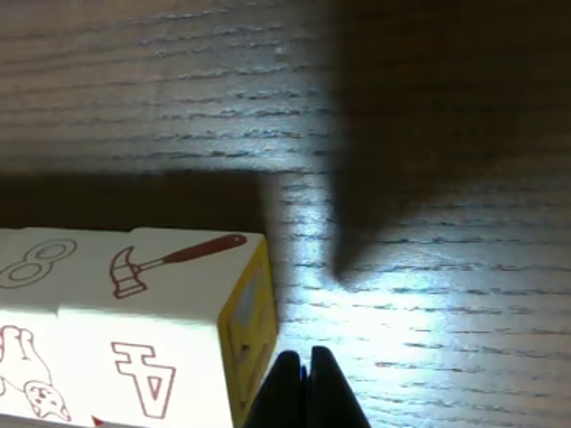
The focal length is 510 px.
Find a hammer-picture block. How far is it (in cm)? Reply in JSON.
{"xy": [77, 327], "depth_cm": 8.6}
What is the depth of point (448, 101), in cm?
8.7
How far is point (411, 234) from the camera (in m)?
0.100
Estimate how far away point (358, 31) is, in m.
0.085
